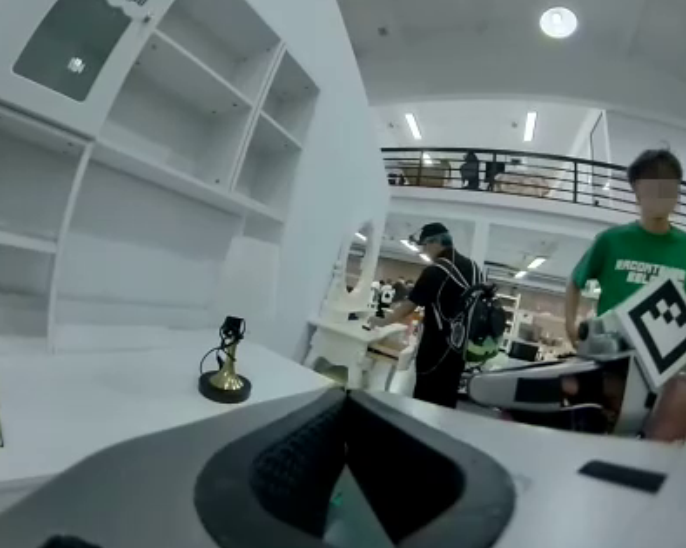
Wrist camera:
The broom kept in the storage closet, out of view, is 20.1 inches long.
I'm trying to figure out how much farther back the surface at (168,263) is than the lamp at (225,369). Any idea? Tell me briefly.
About 0.27 m further away.
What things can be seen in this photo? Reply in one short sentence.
There are white shelves, a small object with a black base and gold body, a white vanity with a mirror, two people, a backpack, a black railing, ceiling lights and a black-and-white marker.
What's the distance between the surface at (126,296) and the lamp at (225,369)? Tell me briefly.
Approximately 0.50 m.
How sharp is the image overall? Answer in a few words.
Somewhat soft and slightly blurry.
Is the distance from the camera to the surface at (477,174) smaller than the distance from the camera to the surface at (190,253)?
no
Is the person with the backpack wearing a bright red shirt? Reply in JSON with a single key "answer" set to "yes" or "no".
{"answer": "no"}
Could you check which is nearer to the camera, the surface at (453,199) or the surface at (126,296)? Tell me briefly.
I'd say the surface at (126,296).
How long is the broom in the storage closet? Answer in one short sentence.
The broom in the storage closet is 20.1 inches long.
